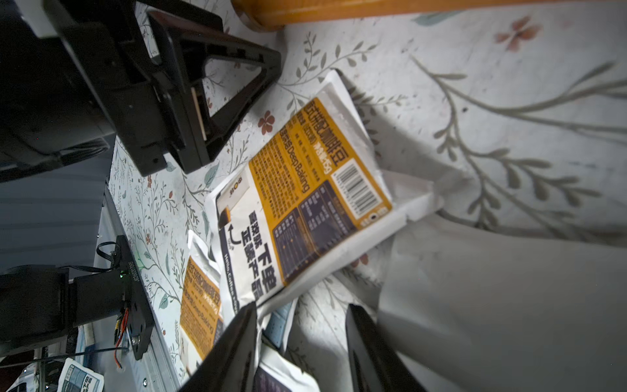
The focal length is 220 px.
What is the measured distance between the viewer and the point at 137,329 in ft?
0.986

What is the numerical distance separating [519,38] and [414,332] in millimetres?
107

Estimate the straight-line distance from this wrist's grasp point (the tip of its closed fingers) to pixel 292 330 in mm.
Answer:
51

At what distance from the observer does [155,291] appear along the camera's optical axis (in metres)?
0.288

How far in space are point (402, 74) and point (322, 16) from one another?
62 millimetres

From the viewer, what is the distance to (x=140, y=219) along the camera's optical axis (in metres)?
0.338

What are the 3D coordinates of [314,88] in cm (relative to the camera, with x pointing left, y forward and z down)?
(-0.7, 13.3, -5.9)

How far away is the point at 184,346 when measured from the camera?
16.8cm

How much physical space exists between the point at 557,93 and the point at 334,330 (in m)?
0.128

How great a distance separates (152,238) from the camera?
30.1cm

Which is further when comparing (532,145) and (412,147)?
(412,147)

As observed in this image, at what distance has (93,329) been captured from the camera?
1.715 feet

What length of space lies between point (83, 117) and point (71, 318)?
12.79 inches

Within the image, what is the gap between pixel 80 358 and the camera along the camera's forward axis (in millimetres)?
510

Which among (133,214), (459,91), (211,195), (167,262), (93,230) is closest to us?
(459,91)

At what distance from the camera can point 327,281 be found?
0.403 feet

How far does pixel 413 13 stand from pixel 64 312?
449 millimetres

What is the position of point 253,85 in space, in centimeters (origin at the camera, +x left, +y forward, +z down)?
(3.0, 13.2, -6.0)

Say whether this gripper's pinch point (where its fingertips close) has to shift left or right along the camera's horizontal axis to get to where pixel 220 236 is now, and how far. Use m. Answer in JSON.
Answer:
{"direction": "left", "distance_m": 0.052}

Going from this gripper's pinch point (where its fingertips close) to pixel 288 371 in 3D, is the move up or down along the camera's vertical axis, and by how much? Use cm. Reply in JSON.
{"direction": "down", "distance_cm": 4.1}

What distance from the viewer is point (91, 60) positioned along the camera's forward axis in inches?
3.07

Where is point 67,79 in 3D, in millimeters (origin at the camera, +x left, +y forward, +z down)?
(96, 88, -43)

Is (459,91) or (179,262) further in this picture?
(179,262)

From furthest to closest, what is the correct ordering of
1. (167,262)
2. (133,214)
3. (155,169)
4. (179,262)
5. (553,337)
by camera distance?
(133,214) → (167,262) → (179,262) → (155,169) → (553,337)

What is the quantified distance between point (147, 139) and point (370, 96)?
109 millimetres

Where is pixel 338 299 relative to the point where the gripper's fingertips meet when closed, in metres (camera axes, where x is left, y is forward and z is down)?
(-0.018, 0.022, 0.003)

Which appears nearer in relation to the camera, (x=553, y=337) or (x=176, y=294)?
(x=553, y=337)
